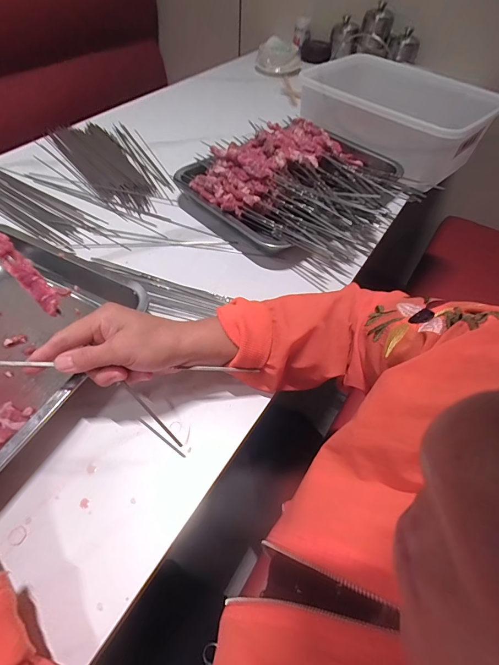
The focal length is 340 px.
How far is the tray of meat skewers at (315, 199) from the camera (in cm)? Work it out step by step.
Endpoints: (174, 175), (425, 195)
True span ≈ 43.2 cm
Span in pixels = √((425 - 174)² + (195 - 175)²) = 252 px
Distance from the camera = focal length · true span / span in pixels = 340 · 43.2 / 252 = 58.3 cm
